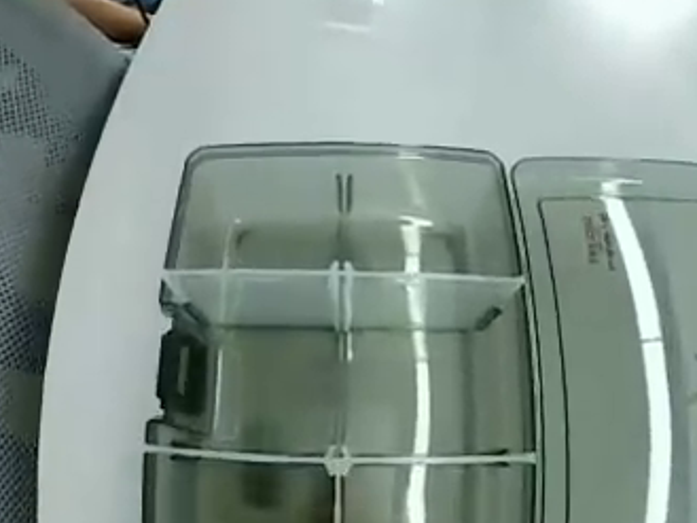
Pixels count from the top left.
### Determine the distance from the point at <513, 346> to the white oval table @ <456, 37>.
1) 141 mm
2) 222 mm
2

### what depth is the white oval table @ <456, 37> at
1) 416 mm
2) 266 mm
2

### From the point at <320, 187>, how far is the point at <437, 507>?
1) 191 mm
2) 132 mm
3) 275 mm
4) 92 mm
2

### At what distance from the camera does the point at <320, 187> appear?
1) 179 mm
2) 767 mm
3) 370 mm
1

